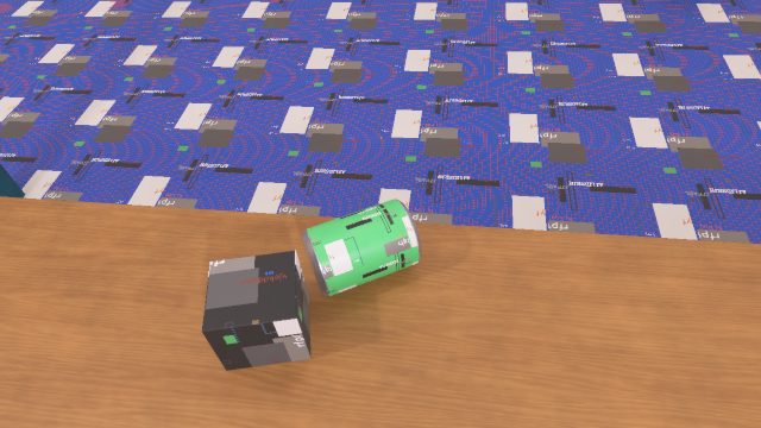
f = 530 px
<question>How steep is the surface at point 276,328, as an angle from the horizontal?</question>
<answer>90 degrees.</answer>
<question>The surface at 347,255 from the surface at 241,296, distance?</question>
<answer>4.3 inches.</answer>
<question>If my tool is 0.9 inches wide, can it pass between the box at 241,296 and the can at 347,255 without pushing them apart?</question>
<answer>No.</answer>
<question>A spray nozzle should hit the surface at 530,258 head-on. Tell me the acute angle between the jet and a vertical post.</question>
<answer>0 degrees.</answer>
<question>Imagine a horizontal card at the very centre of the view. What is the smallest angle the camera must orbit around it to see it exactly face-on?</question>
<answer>42 degrees.</answer>
